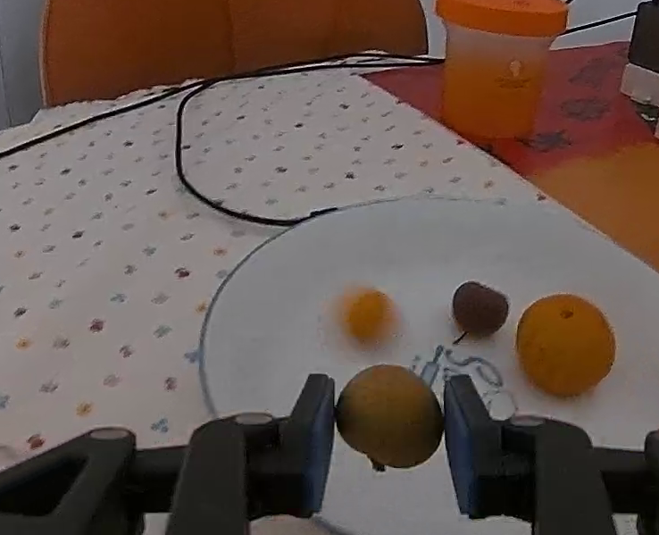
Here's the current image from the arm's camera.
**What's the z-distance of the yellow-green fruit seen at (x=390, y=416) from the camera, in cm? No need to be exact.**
14 centimeters

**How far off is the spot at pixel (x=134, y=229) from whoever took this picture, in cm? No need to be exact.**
37 centimeters

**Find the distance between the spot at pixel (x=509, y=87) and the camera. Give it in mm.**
465 millimeters

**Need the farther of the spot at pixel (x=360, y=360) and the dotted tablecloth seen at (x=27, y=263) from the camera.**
The dotted tablecloth seen at (x=27, y=263)

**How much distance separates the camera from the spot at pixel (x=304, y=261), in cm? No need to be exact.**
29 centimeters

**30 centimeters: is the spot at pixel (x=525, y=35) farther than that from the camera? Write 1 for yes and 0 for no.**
1

